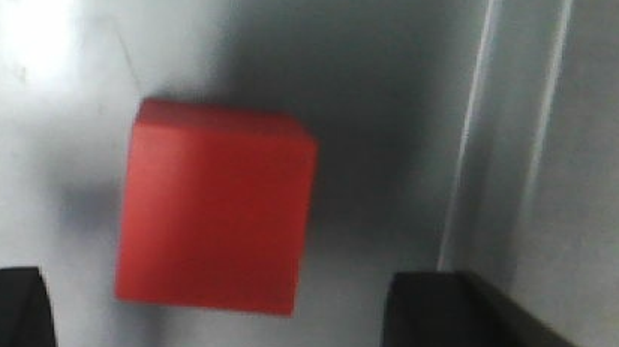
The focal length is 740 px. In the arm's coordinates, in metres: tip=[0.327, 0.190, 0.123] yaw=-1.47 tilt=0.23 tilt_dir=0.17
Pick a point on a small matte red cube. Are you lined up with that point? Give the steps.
Small matte red cube: pixel (221, 177)
Where the gripper would land: (206, 281)
Error right in the picture ≈ 0.003 m
Error up in the picture ≈ 0.020 m
Picture right, in the arm's axes = (cos(yaw), sin(yaw)) = (cos(-1.47), sin(-1.47)) = (0.101, -0.995)
Picture up, in the arm's axes = (-sin(yaw), cos(yaw)) = (0.995, 0.101)
Move = error right * picture right + error up * picture up = 0.003 * (0.101, -0.995) + 0.020 * (0.995, 0.101) = (0.020, -0.001) m
New position = tip + move = (0.327, 0.190) + (0.020, -0.001) = (0.347, 0.189) m
Distance to move = sqrt(0.020^2 + (-0.001)^2) = 0.02002 m
Lined up (within 0.02 m)? 0.02002 >= 0.02, so no
